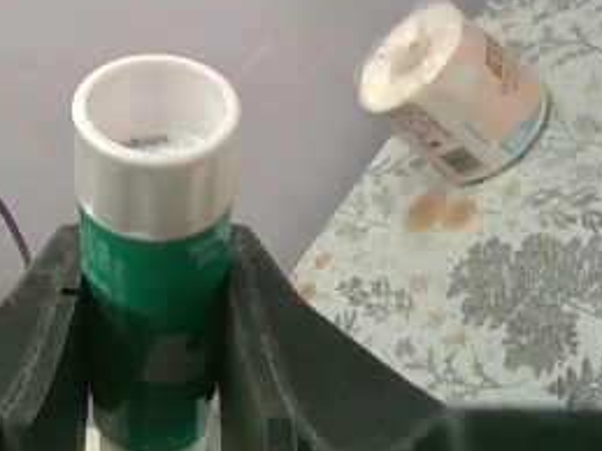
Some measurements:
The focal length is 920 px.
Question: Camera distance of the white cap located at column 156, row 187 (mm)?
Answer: 100 millimetres

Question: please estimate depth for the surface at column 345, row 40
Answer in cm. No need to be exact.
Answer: 91 centimetres

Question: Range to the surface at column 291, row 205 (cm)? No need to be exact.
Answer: 93 centimetres

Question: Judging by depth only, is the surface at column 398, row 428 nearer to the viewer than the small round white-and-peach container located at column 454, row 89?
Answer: yes

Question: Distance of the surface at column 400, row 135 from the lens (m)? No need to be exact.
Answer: 0.75 metres

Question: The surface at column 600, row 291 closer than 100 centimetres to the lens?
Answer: yes

